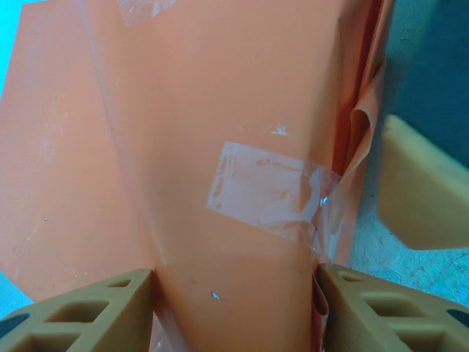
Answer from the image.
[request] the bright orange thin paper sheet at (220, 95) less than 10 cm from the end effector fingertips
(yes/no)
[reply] Yes
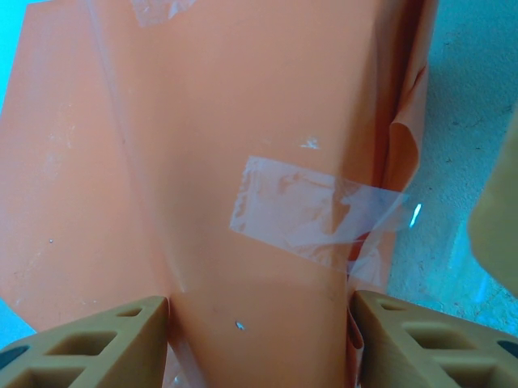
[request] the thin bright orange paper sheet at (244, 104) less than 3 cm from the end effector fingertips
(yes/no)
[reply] No
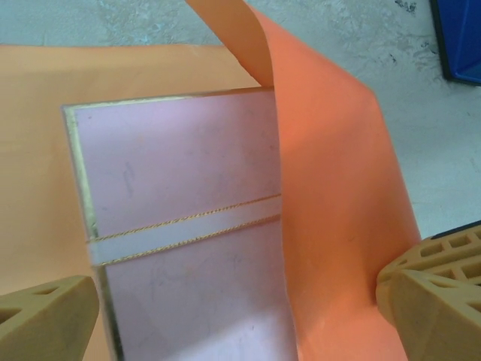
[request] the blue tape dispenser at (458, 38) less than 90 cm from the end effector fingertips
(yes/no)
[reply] Yes
